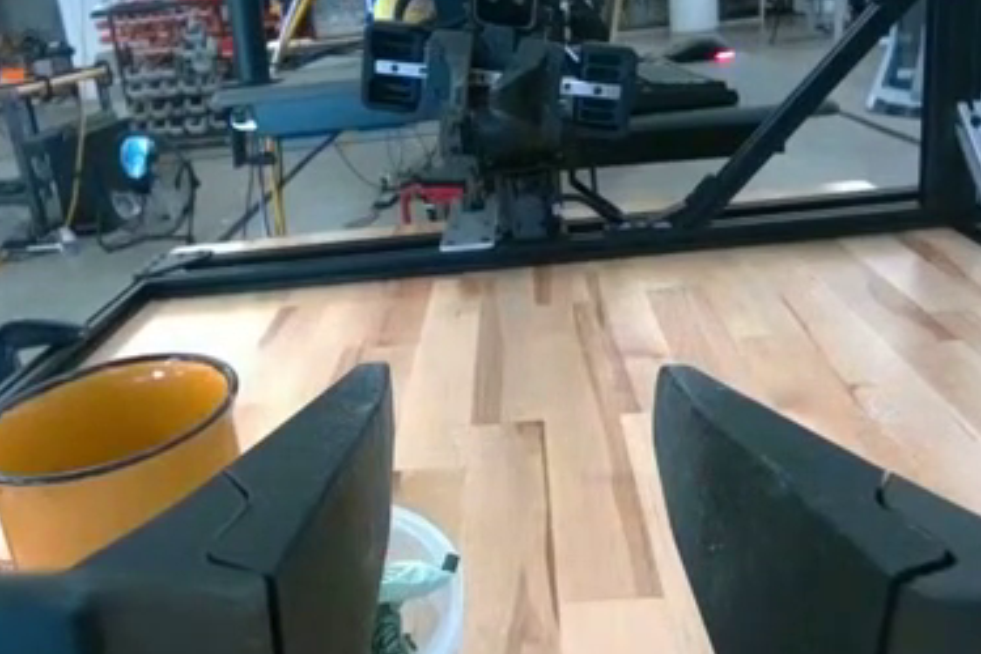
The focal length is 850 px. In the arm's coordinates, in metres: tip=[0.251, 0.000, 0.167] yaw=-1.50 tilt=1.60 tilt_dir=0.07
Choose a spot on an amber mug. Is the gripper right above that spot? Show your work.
Amber mug: pixel (113, 406)
Where the gripper would land: below the picture
Gap right in the picture ≈ -0.156 m
Gap up in the picture ≈ 0.201 m
Picture right, in the arm's axes = (cos(yaw), sin(yaw)) = (cos(-1.50), sin(-1.50)) = (0.071, -0.997)
Picture up, in the arm's axes = (-sin(yaw), cos(yaw)) = (0.997, 0.071)
Move = gap right × picture right + gap up × picture up = -0.156 × (0.071, -0.997) + 0.201 × (0.997, 0.071) = (0.189, 0.170) m
Goal = tip + move = (0.251, 0.000) + (0.189, 0.170) = (0.440, 0.170) m
Distance to move = √(0.189² + 0.170²) = 0.254 m
Lined up (within 0.02 m)? 0.254 ≥ 0.02, so no
